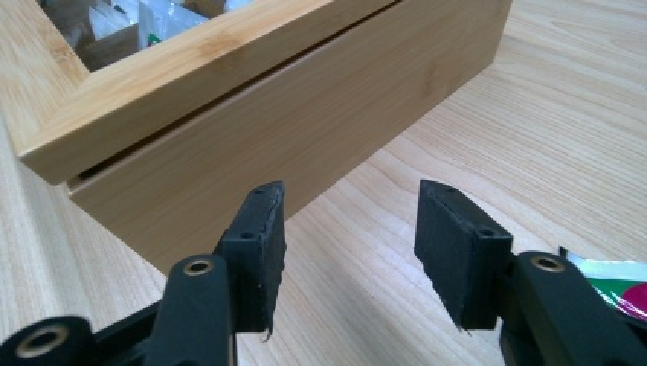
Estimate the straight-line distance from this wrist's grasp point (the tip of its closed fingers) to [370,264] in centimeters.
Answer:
4.3

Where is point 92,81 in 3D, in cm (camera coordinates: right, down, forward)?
(-6.3, -2.8, 9.0)

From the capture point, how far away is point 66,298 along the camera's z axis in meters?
0.15

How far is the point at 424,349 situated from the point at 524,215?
0.247ft

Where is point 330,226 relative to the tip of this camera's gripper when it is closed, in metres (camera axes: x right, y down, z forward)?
(-0.005, 0.014, 0.044)

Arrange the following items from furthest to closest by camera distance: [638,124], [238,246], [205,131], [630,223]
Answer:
[638,124]
[630,223]
[205,131]
[238,246]

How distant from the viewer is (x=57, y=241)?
17.1cm

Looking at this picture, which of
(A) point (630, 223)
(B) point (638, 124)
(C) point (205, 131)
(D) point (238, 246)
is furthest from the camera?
(B) point (638, 124)

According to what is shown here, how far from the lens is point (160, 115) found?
8.9cm

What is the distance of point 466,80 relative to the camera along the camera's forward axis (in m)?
0.20

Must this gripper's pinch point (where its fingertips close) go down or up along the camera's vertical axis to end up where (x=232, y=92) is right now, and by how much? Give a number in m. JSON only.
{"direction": "up", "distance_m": 0.035}

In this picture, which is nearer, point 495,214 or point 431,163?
point 495,214

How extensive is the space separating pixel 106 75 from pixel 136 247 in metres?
0.06

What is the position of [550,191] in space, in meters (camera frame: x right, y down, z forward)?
(0.106, 0.004, 0.153)

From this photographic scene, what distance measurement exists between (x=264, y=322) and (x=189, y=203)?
6.0 cm

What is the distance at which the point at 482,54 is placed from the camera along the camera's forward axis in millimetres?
200

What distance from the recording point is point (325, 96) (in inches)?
5.13

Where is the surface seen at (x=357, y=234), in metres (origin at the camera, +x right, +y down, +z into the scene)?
(0.016, 0.024, 0.152)

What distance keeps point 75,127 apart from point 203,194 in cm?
4.6

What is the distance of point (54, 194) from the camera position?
192 mm

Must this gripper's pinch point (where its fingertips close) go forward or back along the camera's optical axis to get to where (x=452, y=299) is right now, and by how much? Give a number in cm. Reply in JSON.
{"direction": "back", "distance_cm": 3.6}

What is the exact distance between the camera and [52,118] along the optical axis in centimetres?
8.1

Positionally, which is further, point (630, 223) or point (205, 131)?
point (630, 223)

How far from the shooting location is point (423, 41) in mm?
153

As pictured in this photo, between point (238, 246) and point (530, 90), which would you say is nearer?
point (238, 246)

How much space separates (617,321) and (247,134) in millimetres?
103

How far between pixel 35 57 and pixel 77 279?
11.0 cm
